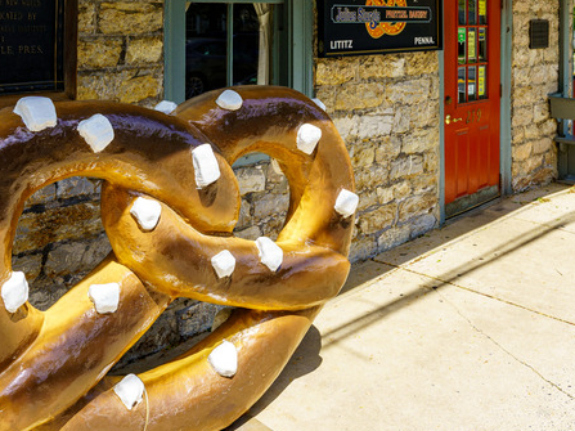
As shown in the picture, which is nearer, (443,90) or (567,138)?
(443,90)

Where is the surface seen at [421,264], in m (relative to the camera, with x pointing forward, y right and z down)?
(5.00, 1.01, 0.37)

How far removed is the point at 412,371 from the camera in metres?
3.47

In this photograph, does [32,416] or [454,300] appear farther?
[454,300]

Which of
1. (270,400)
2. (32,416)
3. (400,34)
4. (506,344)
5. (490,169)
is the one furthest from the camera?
(490,169)

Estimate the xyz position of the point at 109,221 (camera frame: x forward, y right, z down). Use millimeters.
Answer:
(2547, -699, 25)

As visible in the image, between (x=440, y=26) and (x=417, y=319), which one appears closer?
(x=417, y=319)

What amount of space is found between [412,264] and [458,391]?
5.91 ft

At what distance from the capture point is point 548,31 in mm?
7064

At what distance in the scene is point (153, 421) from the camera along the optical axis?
2559mm

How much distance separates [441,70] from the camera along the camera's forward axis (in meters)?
5.58

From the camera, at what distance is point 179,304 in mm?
3726

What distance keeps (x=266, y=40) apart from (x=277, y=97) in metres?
1.34

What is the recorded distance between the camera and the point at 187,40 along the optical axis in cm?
373

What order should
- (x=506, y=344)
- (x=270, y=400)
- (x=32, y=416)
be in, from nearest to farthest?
(x=32, y=416), (x=270, y=400), (x=506, y=344)

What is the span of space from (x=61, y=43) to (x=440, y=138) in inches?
141

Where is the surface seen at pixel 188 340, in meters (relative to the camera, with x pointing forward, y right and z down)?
(3.80, -0.58, 0.72)

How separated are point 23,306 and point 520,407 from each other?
229 cm

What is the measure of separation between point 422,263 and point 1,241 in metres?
3.47

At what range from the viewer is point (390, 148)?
202 inches

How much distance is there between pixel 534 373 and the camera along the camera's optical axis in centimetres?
346

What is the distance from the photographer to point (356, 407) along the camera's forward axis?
10.3ft

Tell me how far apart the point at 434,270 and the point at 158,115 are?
2.90 m
